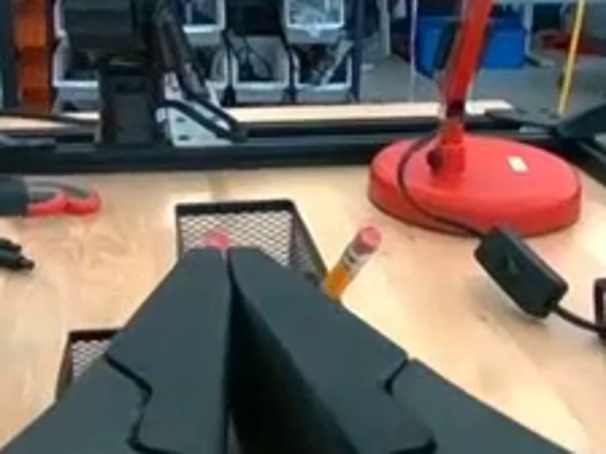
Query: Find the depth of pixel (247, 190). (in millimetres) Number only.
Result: 700
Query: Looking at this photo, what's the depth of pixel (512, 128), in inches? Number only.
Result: 31.8
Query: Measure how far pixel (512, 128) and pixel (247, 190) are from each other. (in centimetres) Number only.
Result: 25.6
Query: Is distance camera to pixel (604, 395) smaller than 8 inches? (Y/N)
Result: N
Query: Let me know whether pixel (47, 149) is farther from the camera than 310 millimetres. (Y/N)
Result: Y
